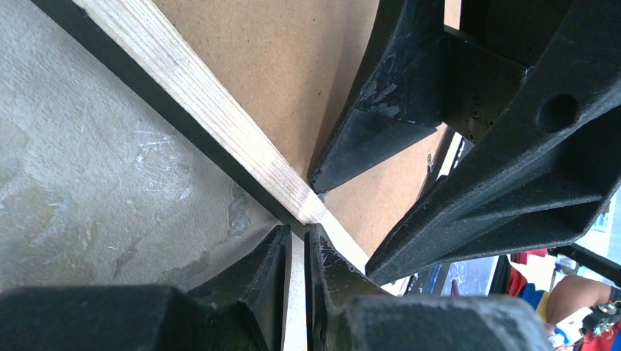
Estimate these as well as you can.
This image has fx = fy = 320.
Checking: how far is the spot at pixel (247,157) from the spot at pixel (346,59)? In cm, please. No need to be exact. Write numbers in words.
Eight centimetres

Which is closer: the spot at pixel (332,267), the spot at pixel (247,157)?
The spot at pixel (332,267)

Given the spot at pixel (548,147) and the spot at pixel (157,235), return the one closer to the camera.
The spot at pixel (548,147)

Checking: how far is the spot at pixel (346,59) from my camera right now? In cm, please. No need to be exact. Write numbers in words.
Sixteen centimetres

